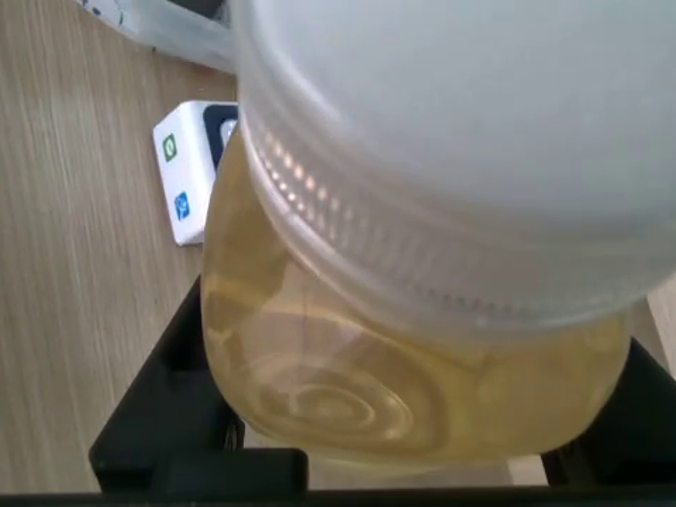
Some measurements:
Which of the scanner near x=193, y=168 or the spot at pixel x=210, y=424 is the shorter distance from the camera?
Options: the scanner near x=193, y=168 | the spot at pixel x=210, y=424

the spot at pixel x=210, y=424

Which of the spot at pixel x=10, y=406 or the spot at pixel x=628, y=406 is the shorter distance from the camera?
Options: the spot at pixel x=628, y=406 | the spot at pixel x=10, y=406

the spot at pixel x=628, y=406

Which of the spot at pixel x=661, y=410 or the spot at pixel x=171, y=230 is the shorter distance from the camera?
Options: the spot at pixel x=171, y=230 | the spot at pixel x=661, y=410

the spot at pixel x=661, y=410

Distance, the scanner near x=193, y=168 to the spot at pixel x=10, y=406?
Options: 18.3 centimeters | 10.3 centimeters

18.3 centimeters

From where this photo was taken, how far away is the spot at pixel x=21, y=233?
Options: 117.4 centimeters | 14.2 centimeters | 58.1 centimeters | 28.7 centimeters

28.7 centimeters

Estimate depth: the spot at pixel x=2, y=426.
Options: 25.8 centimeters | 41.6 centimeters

25.8 centimeters

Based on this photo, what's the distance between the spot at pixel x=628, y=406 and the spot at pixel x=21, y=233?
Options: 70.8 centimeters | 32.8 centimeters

32.8 centimeters

